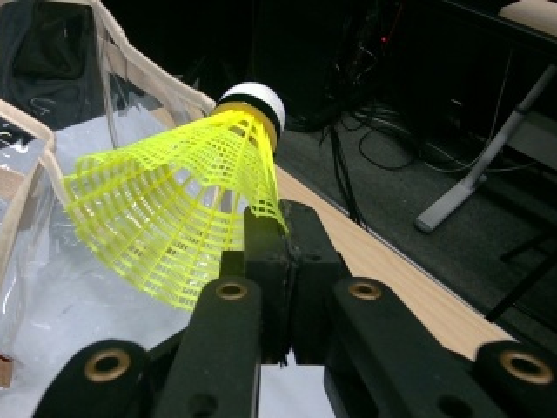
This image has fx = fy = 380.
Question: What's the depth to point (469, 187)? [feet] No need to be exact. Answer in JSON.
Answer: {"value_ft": 5}

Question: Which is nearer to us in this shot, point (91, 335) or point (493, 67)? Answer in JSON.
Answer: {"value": "point (91, 335)"}

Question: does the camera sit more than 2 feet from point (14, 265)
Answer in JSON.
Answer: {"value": false}

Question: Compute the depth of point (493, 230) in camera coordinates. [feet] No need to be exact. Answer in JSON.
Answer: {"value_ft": 5}

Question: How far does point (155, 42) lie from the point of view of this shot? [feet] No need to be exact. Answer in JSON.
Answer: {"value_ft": 5}

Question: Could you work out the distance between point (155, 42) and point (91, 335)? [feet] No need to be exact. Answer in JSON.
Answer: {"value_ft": 5}

